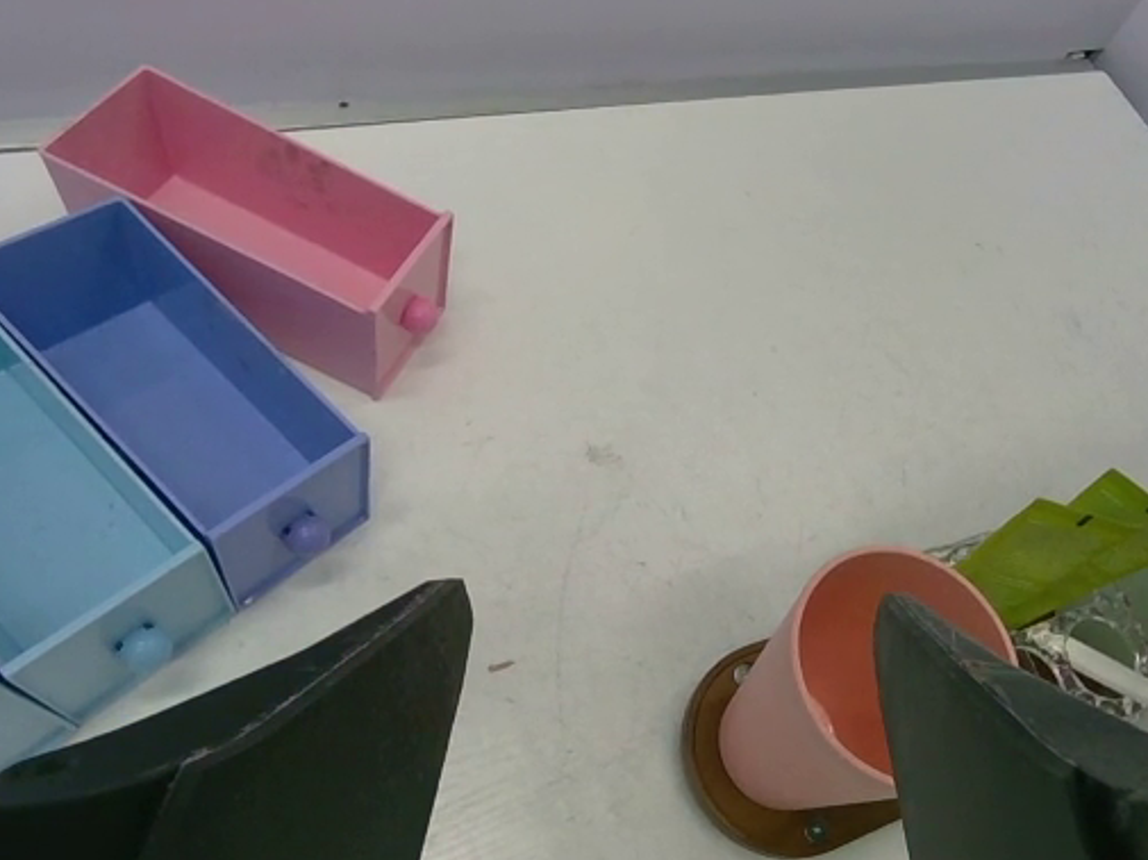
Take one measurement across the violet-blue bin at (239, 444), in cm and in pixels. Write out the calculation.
True size ≈ 17.9 cm
Opposite edges: (49, 226), (325, 549)
Size in pixels = √((325 - 49)² + (549 - 226)²) = 425 px
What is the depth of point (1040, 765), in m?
0.078
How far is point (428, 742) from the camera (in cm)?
13.0
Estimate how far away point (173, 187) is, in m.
0.473
